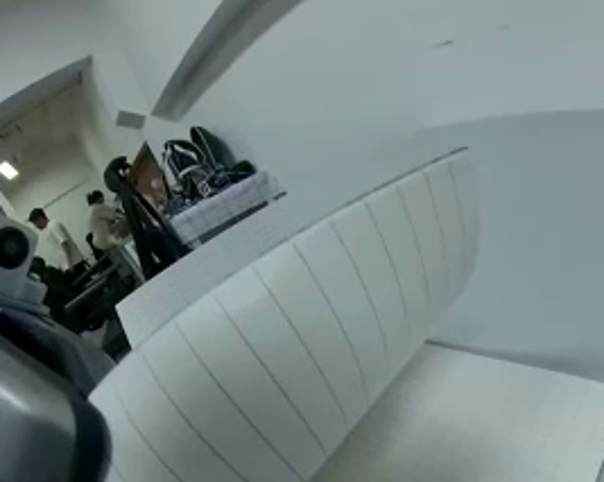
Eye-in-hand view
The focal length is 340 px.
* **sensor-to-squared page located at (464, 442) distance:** 108 mm.
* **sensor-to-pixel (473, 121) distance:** 894 mm.
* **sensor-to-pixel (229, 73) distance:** 1803 mm.
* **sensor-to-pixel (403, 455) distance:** 117 mm.
